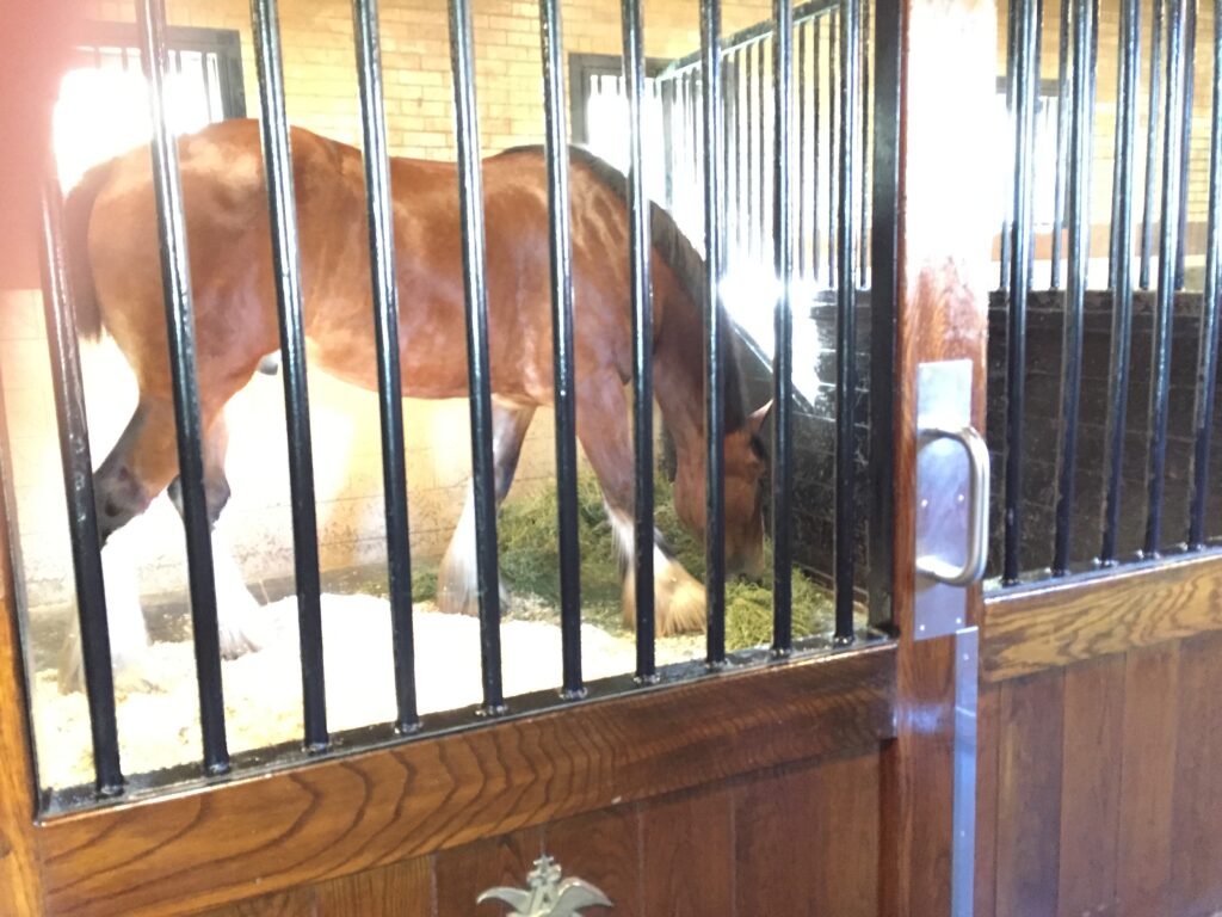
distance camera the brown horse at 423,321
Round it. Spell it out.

Four hundred twenty-seven centimetres

